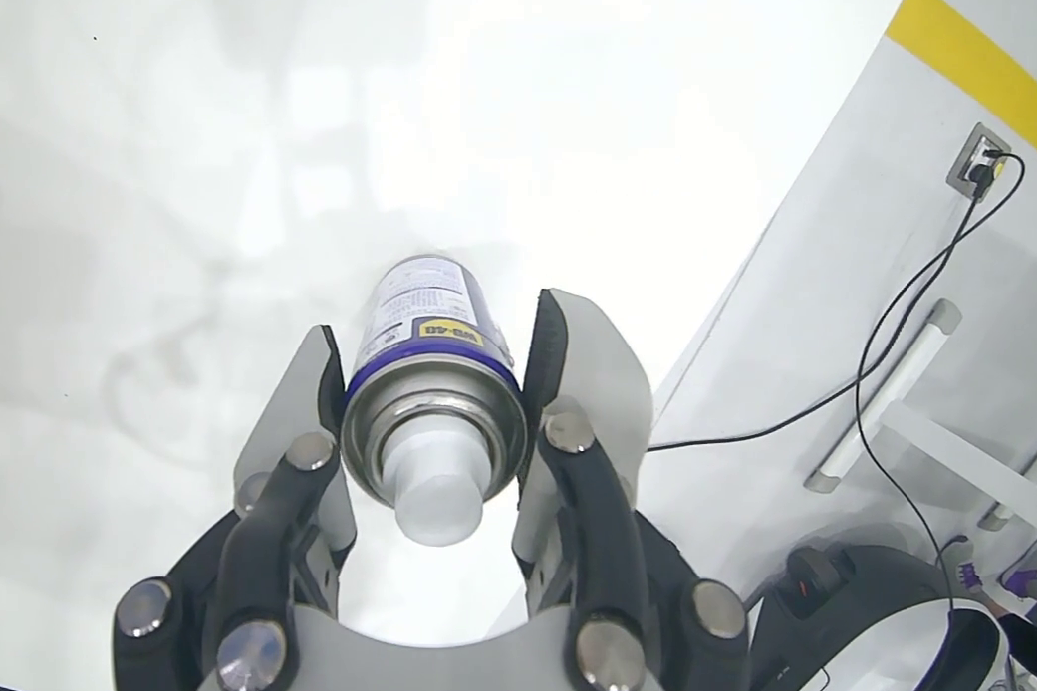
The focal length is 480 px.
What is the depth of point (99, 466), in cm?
21.6
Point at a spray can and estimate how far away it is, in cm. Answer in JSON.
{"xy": [434, 418], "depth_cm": 9.7}
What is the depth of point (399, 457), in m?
0.096
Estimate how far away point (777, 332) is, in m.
0.909
